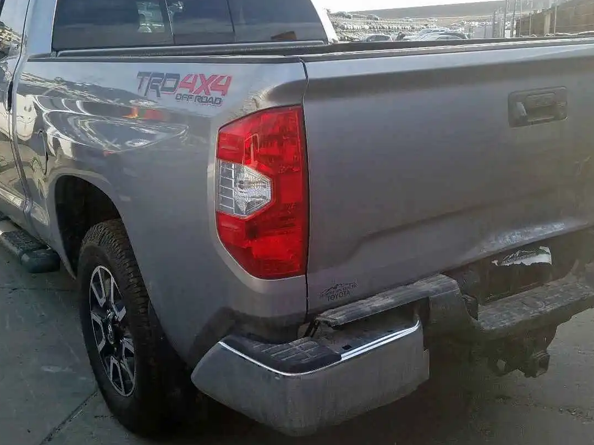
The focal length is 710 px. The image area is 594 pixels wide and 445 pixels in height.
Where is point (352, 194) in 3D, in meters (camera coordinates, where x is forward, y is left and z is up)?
(2.12, -0.17, 0.08)

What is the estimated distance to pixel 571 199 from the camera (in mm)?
2748

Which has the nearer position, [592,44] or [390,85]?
[390,85]

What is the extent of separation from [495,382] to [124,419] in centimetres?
173

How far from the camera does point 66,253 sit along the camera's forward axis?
3470 millimetres

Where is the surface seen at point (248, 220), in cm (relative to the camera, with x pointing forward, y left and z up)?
(205, 14, 1)

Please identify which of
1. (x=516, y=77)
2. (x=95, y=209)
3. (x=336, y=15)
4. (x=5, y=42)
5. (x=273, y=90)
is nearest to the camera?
(x=273, y=90)

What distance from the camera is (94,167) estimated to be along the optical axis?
9.13ft

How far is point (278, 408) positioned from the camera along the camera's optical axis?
6.61 feet

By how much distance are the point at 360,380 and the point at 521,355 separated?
108 centimetres

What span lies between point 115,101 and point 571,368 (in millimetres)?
2506

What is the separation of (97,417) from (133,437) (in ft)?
0.92

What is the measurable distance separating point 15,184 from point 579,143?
9.82 ft

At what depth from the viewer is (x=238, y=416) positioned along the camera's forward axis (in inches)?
125

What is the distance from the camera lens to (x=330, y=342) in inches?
83.3

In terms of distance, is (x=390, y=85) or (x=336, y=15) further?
(x=336, y=15)

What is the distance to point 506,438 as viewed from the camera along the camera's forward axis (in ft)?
9.64

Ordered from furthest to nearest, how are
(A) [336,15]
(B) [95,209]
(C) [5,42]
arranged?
(A) [336,15] > (C) [5,42] > (B) [95,209]

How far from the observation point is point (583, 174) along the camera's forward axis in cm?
272

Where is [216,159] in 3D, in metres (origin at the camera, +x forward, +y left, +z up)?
(2.09, 0.24, 0.19)

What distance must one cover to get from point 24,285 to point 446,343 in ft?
11.5

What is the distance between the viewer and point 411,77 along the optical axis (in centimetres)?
220

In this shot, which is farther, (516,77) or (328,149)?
(516,77)
